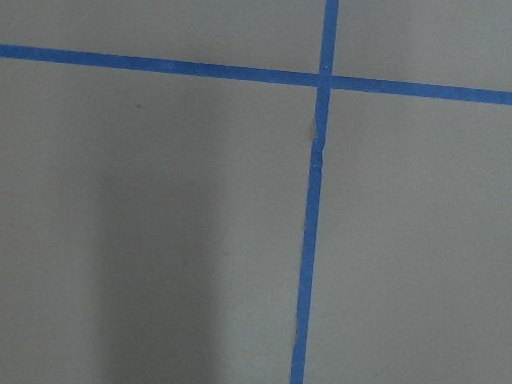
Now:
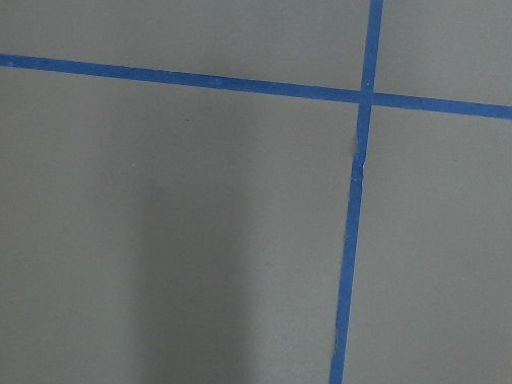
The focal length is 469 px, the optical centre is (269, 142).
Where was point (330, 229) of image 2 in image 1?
[289, 217]
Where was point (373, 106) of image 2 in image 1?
[332, 90]
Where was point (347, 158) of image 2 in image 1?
[306, 144]
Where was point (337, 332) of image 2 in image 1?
[298, 322]
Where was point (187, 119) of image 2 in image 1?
[138, 105]
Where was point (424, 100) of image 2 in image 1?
[384, 83]
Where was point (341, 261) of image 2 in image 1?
[301, 250]
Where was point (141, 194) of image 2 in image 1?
[91, 184]
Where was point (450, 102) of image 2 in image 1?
[410, 85]
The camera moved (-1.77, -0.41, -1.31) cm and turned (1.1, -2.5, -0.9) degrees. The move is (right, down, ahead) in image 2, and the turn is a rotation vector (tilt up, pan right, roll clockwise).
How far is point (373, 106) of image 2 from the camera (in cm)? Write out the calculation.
Match in image 1: (332, 90)
Lens distortion: small
With the camera's turn undone = (332, 90) rotated by (-1.1, 2.5, 0.9) degrees = (354, 100)
Disparity in x = 354 - 373 = -19 px
Pixels from centre = 354 - 269 = 85 px
Depth = (focal length * move right - pixels from centre * move ahead) / disparity = (469 * (-1.77) - 85 * (-1.31)) / (-19) = (-830.13 - (-111.35)) / (-19) = -718.78 / (-19) = 37.8 cm
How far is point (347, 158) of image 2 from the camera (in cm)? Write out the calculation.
Match in image 1: (306, 144)
Lens distortion: small
With the camera's turn undone = (306, 144) rotated by (-1.1, 2.5, 0.9) degrees = (327, 154)
Disparity in x = 327 - 347 = -20 px
Pixels from centre = 327 - 269 = 58 px
Depth = (focal length * move right - pixels from centre * move ahead) / disparity = (469 * (-1.77) - 58 * (-1.31)) / (-20) = (-830.13 - (-75.98)) / (-20) = -754.15 / (-20) = 37.7 cm
